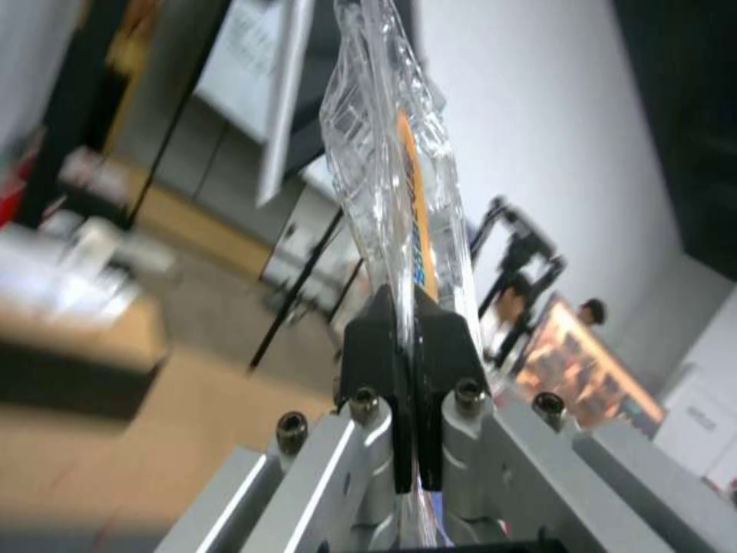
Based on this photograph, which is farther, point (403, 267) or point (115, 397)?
point (115, 397)

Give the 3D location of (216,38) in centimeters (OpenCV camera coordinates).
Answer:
(-79.7, -95.2, 195.3)

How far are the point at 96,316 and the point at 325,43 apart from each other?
59.3cm

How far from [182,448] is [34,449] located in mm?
142

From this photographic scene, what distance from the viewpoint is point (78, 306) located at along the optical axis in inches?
15.29

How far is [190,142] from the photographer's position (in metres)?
2.307

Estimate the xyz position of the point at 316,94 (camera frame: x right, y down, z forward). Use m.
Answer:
(-0.112, -0.304, 0.816)

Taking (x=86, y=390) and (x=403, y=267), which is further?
(x=86, y=390)

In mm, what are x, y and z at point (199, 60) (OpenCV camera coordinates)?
(-898, -876, 1980)

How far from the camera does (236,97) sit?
211.7cm

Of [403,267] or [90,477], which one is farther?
[90,477]

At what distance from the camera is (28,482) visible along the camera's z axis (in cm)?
33.0

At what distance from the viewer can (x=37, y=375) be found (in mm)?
377

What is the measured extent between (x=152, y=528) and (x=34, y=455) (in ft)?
0.390

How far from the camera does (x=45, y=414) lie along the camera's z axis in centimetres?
37.9

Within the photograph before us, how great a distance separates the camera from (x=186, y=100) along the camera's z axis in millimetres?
2134

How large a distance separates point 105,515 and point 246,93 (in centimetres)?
207.7

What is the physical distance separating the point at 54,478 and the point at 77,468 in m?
0.020

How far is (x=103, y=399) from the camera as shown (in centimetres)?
41.6

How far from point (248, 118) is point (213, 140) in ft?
0.947

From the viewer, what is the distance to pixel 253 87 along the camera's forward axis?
6.995 feet
